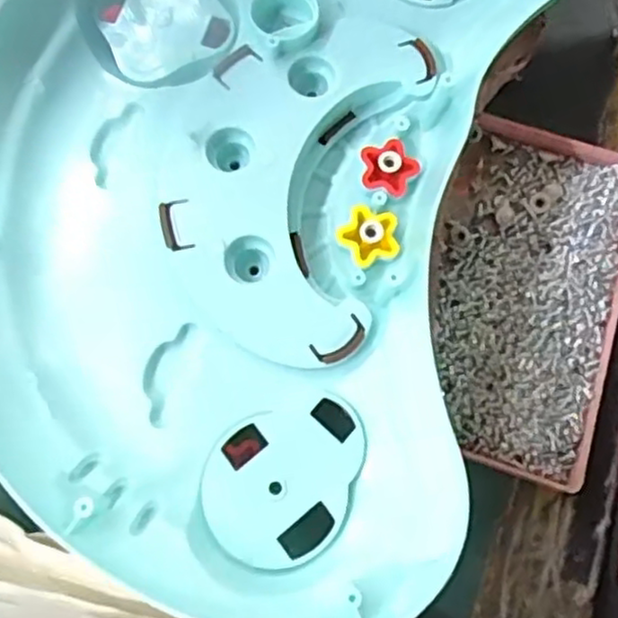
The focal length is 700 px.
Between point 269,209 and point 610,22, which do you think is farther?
point 610,22

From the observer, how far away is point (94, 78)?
0.300 meters

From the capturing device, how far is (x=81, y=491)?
0.849 feet

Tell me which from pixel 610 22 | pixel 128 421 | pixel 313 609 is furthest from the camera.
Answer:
pixel 610 22

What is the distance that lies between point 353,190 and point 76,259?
0.397 feet

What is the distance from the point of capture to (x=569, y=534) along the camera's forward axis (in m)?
0.307

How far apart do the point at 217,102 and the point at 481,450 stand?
0.620 ft

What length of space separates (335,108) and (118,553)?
0.641 feet

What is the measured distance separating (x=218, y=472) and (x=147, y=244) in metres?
0.095

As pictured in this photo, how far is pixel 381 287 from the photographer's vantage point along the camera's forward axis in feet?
0.960

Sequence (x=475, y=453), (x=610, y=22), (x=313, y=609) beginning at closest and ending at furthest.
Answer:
1. (x=313, y=609)
2. (x=475, y=453)
3. (x=610, y=22)

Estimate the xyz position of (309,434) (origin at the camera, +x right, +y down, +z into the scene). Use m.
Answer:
(0.000, 0.047, 0.274)

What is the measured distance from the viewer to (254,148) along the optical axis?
0.300 m

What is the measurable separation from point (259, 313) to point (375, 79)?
117mm

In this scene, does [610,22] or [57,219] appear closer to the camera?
[57,219]

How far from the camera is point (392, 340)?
279mm

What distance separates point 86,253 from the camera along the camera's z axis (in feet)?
0.941

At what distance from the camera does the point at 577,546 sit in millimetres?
305

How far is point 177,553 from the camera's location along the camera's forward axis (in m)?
0.256

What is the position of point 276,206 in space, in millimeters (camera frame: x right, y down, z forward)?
(-14, -44, 296)

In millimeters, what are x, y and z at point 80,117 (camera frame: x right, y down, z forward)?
(-98, -82, 297)

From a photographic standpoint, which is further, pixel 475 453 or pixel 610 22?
pixel 610 22

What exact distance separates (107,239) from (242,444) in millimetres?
100
